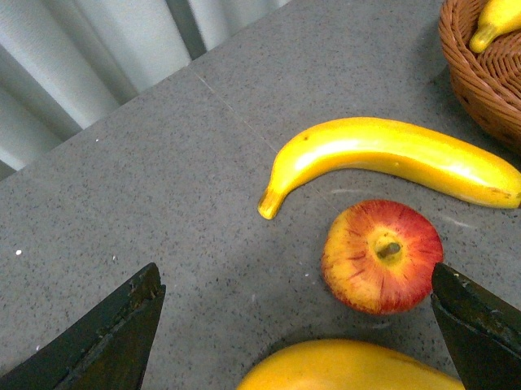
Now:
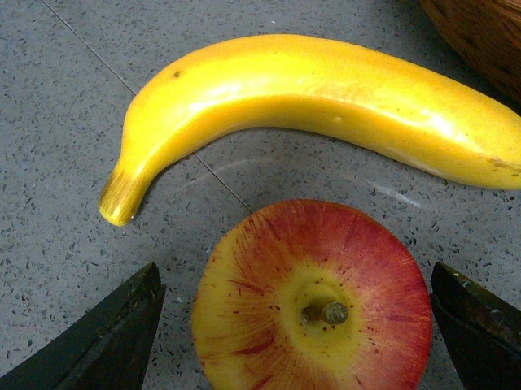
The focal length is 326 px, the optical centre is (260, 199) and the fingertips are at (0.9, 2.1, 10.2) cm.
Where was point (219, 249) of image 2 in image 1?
[338, 218]
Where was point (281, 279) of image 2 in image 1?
[368, 231]
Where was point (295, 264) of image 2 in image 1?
[375, 225]
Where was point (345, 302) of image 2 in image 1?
[399, 244]
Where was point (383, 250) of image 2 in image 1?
[418, 222]
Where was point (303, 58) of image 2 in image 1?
[377, 130]
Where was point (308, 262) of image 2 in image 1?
[381, 225]
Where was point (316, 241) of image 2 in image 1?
[385, 216]
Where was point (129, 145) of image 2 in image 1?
[276, 174]
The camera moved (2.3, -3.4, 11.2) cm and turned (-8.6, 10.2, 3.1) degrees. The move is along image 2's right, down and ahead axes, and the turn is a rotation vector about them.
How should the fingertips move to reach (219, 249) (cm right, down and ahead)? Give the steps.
In image 1: (338, 218)
Lens distortion: small
Without the rotation = (338, 218) rotated by (8.6, -10.2, -3.1) degrees = (278, 166)
Shift in y = 166 - 249 = -83 px
Pixels from centre = 166 - 199 = -33 px
Depth = (focal length · move down - pixels from centre · move ahead) / shift = (326 · (-3.4) - (-33) · 11.2) / (-83) = (-1108.4 - (-369.6)) / (-83) = -738.8 / (-83) = 8.9 cm
Right of the camera = (x - centre x) · depth / focal length = (219 - 260) · 8.9 / 326 = -1.1 cm
Down from the camera = (y - centre y) · depth / focal length = (249 - 199) · 8.9 / 326 = 1.4 cm
Offset = (right, down, depth) - fingertips = (-1.1, 1.4, 8.9) - (0.9, 2.1, 10.2) = (-2.0, -0.7, -1.3) cm
Would the fingertips close on that exact spot? maybe
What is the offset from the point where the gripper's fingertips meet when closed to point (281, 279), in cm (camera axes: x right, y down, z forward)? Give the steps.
In image 1: (368, 231)
Lens distortion: small
Without the rotation = (368, 231) rotated by (8.6, -10.2, -3.1) degrees = (307, 177)
Shift in y = 177 - 279 = -102 px
Pixels from centre = 177 - 199 = -22 px
Depth = (focal length · move down - pixels from centre · move ahead) / shift = (326 · (-3.4) - (-22) · 11.2) / (-102) = (-1108.4 - (-246.4)) / (-102) = -862 / (-102) = 8.5 cm
Right of the camera = (x - centre x) · depth / focal length = (281 - 260) · 8.5 / 326 = 0.5 cm
Down from the camera = (y - centre y) · depth / focal length = (279 - 199) · 8.5 / 326 = 2.1 cm
Offset = (right, down, depth) - fingertips = (0.5, 2.1, 8.5) - (0.9, 2.1, 10.2) = (-0.4, 0.0, -1.7) cm
Would the fingertips close on that exact spot? yes
